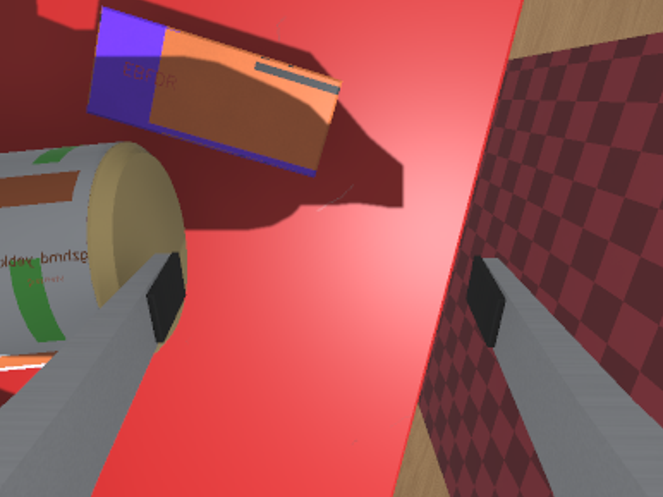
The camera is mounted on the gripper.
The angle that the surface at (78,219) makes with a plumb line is 59 degrees.
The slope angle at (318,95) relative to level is 0 degrees.
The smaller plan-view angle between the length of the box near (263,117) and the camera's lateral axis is 17 degrees.
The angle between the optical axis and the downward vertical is 19 degrees.
